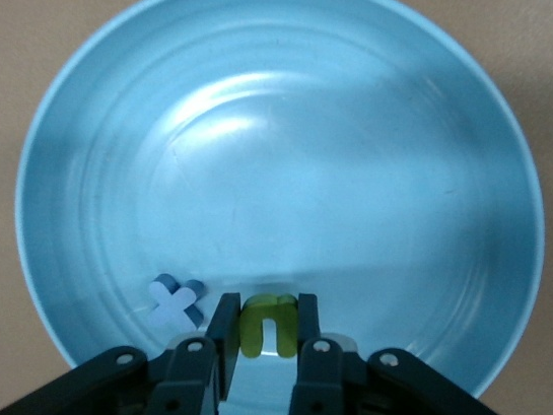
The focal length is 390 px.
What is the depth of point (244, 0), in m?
0.14
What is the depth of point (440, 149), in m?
0.15
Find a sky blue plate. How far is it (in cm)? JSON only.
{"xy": [274, 132], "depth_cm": 16.0}
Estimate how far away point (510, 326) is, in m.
0.15
